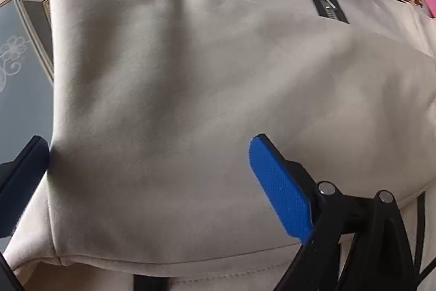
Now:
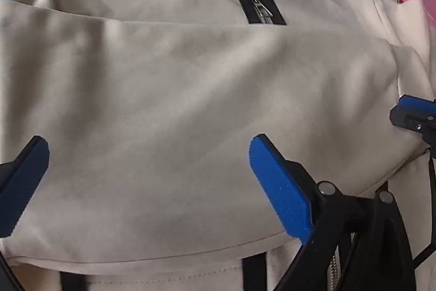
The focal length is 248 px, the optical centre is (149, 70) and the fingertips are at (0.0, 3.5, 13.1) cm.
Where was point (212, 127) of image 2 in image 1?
[297, 112]
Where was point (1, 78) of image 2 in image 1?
[68, 34]
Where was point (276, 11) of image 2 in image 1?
[338, 7]
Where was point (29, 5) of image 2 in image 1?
out of view
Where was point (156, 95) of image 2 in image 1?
[243, 73]
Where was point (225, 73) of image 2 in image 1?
[307, 59]
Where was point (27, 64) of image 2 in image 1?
[100, 21]
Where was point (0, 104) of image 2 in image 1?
[66, 63]
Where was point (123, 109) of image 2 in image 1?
[210, 83]
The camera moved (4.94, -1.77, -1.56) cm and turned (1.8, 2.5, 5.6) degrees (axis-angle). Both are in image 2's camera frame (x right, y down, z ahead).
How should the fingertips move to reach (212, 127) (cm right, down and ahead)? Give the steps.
Match in image 1: (297, 112)
Lens distortion: too large to triangulate
Estimated depth: about 14.2 cm
Right of the camera: about 3.8 cm
Down from the camera: about 3.4 cm
Offset = (right, down, depth) - fingertips = (3.8, 3.4, 14.2) - (0.0, 3.5, 13.1) = (3.8, -0.1, 1.1) cm
Would the fingertips close on that exact spot? maybe
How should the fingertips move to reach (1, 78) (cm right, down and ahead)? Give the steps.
Match in image 1: (68, 34)
Lens distortion: too large to triangulate
Estimated depth: about 15.1 cm
Right of the camera: about -10.4 cm
Down from the camera: about 0.5 cm
Offset = (right, down, depth) - fingertips = (-10.4, 0.5, 15.1) - (0.0, 3.5, 13.1) = (-10.4, -3.0, 2.0) cm
Would the fingertips close on that exact spot? no
